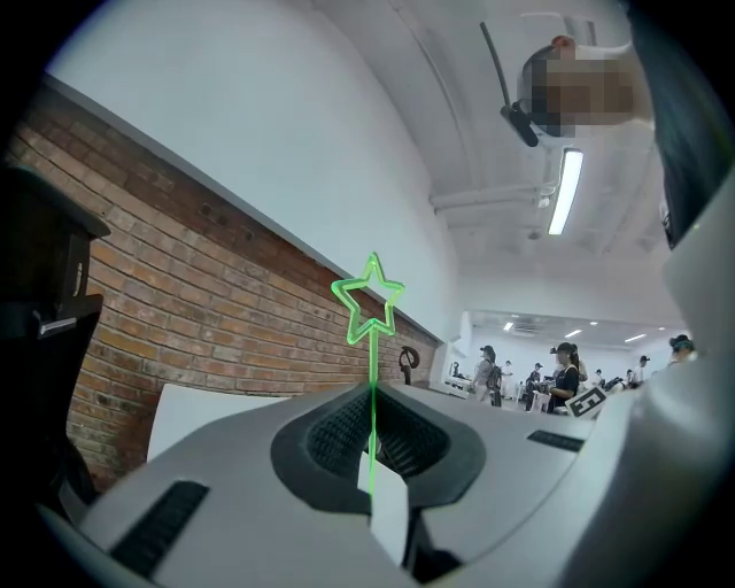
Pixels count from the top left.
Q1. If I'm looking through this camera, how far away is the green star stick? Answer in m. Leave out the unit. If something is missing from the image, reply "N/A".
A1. 1.28

